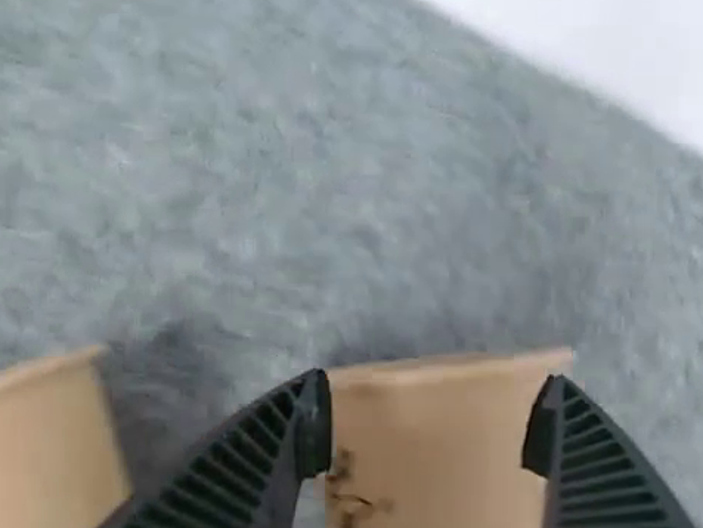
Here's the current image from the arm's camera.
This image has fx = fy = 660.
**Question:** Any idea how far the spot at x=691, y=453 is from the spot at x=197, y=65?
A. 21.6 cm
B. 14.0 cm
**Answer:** A

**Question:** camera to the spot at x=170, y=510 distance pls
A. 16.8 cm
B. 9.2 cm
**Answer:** B

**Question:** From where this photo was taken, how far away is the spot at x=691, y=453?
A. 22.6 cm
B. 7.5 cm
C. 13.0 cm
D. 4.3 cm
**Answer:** A

